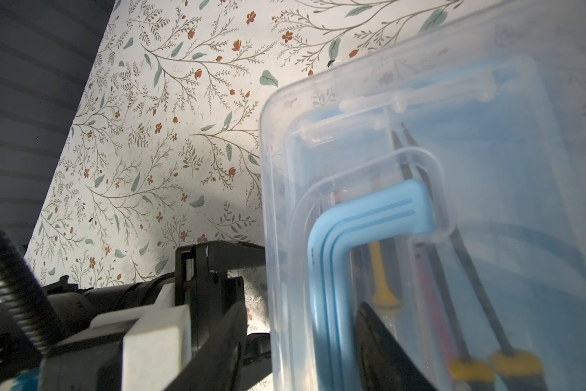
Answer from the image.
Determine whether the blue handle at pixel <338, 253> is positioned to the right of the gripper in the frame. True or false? True
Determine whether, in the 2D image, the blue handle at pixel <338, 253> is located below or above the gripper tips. Above
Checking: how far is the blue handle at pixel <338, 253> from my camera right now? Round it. 10 centimeters
